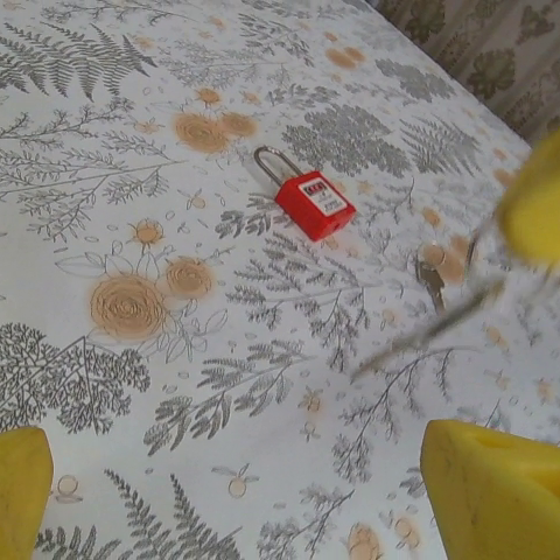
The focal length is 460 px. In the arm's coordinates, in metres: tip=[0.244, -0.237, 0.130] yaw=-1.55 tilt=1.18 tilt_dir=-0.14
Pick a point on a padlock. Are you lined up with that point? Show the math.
Padlock: at (313, 201)
Going straight down, the gripper lands at: (130, 545)
Offset right in the image ≈ 0.094 m
Offset up in the image ≈ 0.213 m
Image right, in the arm's axes = (cos(yaw), sin(yaw)) = (cos(-1.55), sin(-1.55)) = (0.021, -1.000)
Image up, in the arm's axes = (-sin(yaw), cos(yaw)) = (1.000, 0.021)
Move = offset right × image right + offset up × image up = 0.094 × (0.021, -1.000) + 0.213 × (1.000, 0.021) = (0.215, -0.090) m
Goal = tip + move = (0.244, -0.237) + (0.215, -0.090) = (0.459, -0.327) m
Length of the move = √(0.215² + (-0.090)²) = 0.233 m
Lined up (within 0.02 m)? 0.233 ≥ 0.02, so no
